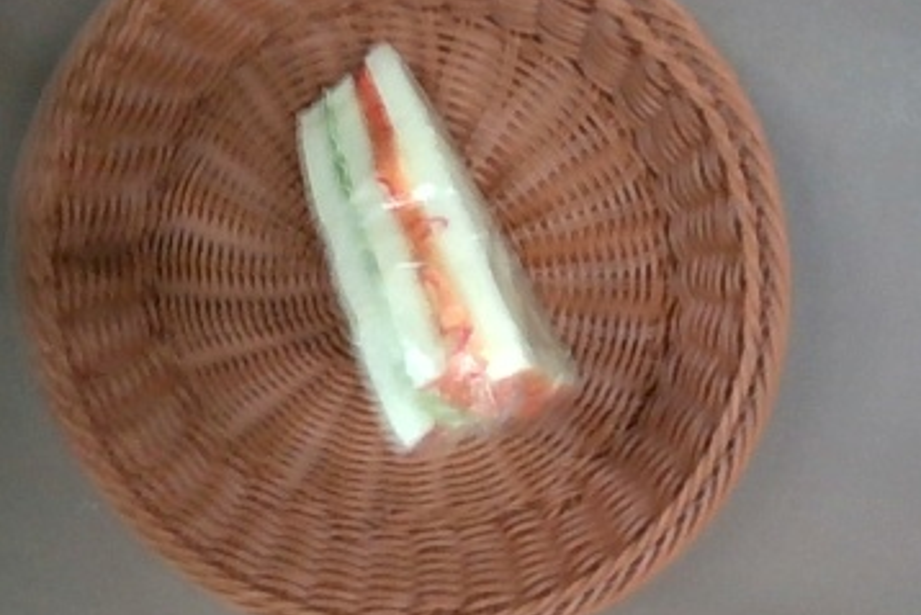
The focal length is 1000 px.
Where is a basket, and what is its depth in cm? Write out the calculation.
Location: (194, 274)
Endpoints: (42, 371), (770, 163)
Size in the image = sqrt((770 - 42)**2 + (371 - 163)**2) = 757 px
Real size ~ 28.2 cm
Depth = focal length * real size / size in the image = 1000 * 28.2 / 757 = 37.3 cm
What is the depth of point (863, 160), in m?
0.39
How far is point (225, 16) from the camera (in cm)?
36.7
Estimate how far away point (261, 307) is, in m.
0.42
